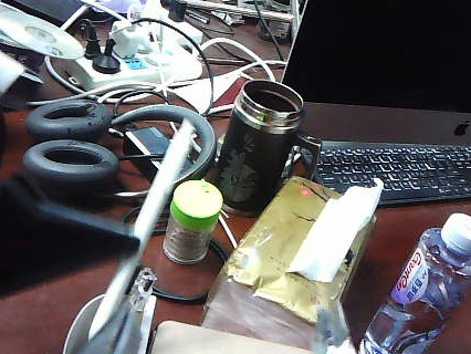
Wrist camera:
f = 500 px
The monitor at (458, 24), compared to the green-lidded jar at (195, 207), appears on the right side in the image.
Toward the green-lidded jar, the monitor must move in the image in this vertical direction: down.
